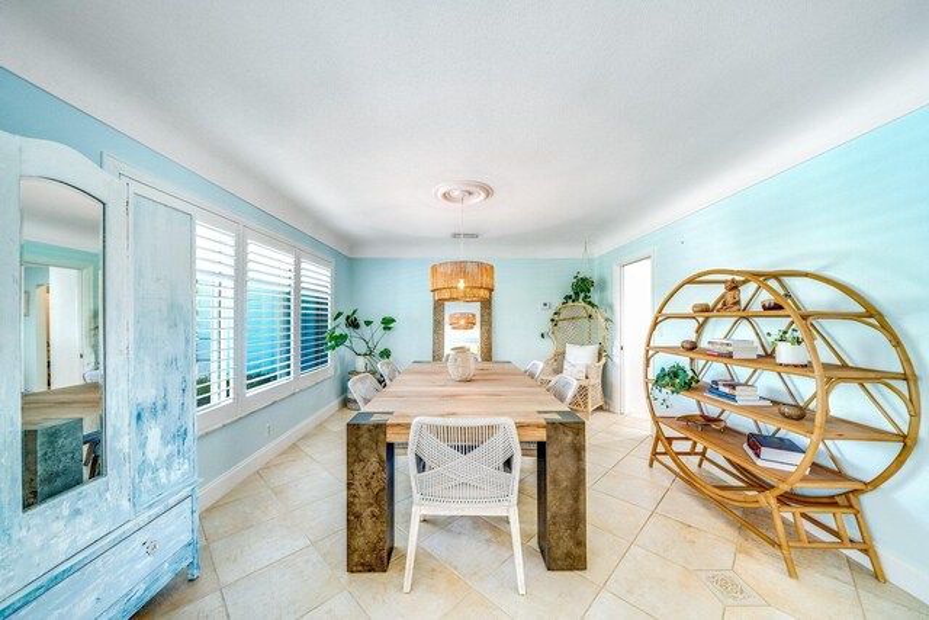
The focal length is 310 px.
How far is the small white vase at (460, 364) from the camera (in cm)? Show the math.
Endpoints: (460, 346), (460, 381)
Physical size ≈ 29.2 cm
Apparent size = 381 - 346 = 35 px
Depth = focal length × physical size / apparent size = 310 × 29.2 / 35 = 258.6 cm
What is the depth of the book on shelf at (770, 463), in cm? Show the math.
Endpoints: (742, 445), (803, 457)
Physical size ≈ 35.5 cm
Apparent size = √((803 - 742)² + (457 - 445)²) = 62 px
Depth = focal length × physical size / apparent size = 310 × 35.5 / 62 = 177.5 cm
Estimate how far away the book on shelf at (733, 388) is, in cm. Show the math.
Endpoints: (710, 383), (757, 393)
Physical size ≈ 31.8 cm
Apparent size = √((757 - 710)² + (393 - 383)²) = 48 px
Depth = focal length × physical size / apparent size = 310 × 31.8 / 48 = 205.4 cm
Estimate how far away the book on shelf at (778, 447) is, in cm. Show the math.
Endpoints: (746, 443), (804, 452)
Physical size ≈ 34.7 cm
Apparent size = √((804 - 746)² + (452 - 443)²) = 59 px
Depth = focal length × physical size / apparent size = 310 × 34.7 / 59 = 182.3 cm
